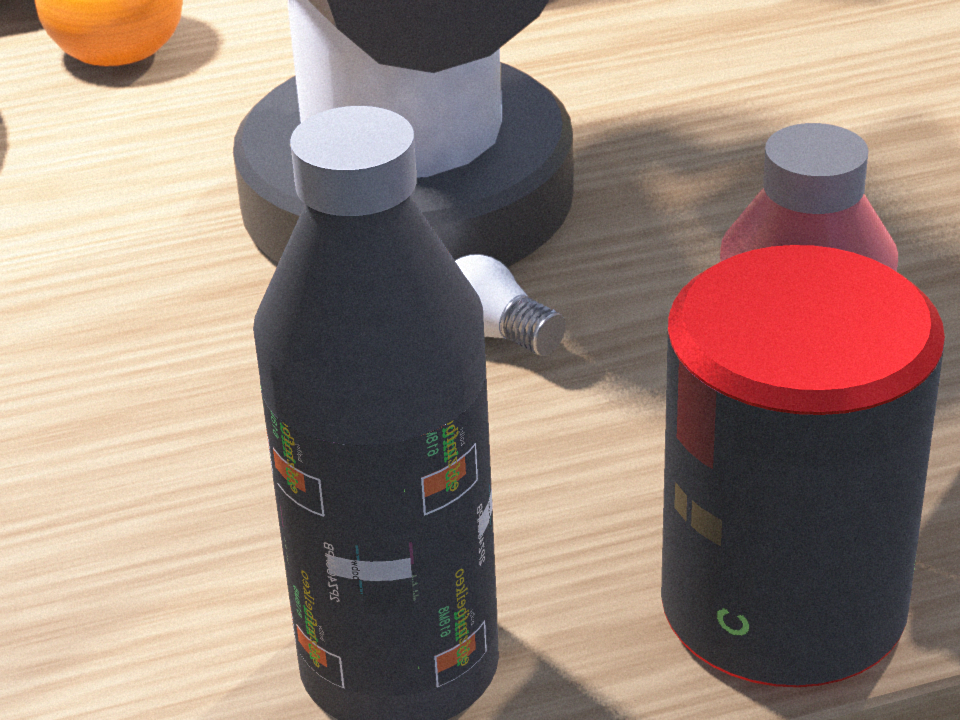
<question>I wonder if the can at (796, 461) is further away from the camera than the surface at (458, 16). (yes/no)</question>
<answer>no</answer>
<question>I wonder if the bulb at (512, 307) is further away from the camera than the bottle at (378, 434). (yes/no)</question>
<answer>yes</answer>
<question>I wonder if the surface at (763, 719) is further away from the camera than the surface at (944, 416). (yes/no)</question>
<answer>no</answer>
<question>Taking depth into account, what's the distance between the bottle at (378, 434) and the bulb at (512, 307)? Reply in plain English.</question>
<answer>About 200 mm, straight-line.</answer>
